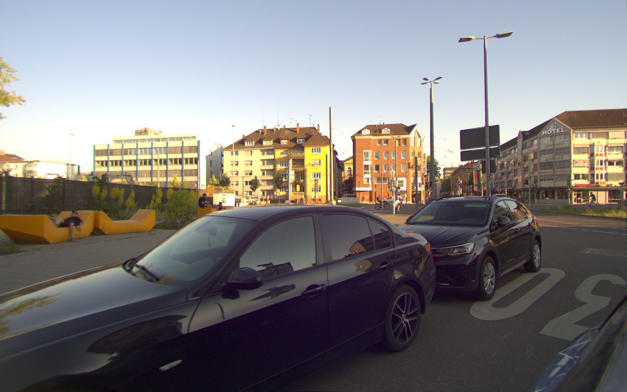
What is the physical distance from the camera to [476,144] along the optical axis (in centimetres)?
1576

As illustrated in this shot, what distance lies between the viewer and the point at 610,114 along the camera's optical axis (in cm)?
7515

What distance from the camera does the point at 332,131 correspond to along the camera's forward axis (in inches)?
1336

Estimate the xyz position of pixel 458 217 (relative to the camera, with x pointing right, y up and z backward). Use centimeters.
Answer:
(310, -49, -671)

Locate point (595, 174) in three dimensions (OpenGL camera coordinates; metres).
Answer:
(64.44, 3.87, -72.92)

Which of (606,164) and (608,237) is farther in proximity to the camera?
(606,164)

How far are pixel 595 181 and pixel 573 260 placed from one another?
3452 inches

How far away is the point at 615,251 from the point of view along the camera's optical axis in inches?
329

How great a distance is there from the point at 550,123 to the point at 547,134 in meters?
2.74

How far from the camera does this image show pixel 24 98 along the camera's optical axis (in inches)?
987

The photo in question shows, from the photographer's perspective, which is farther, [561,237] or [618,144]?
[618,144]

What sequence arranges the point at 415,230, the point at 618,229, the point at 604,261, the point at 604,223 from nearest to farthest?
the point at 415,230 → the point at 604,261 → the point at 618,229 → the point at 604,223

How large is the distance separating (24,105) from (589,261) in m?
34.4

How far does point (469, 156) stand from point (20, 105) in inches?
1252

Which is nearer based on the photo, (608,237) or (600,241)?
(600,241)

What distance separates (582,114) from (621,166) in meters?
13.9

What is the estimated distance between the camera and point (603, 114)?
75.7 m

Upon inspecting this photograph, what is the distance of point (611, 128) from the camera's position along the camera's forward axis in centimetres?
7178

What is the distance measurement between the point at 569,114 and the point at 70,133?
100589mm

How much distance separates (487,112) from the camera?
1523 cm

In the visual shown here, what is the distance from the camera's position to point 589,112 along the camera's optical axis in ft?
253

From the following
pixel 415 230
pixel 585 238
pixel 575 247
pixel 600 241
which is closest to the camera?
pixel 415 230

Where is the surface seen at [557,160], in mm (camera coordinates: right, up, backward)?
(58257, 7116, -76177)
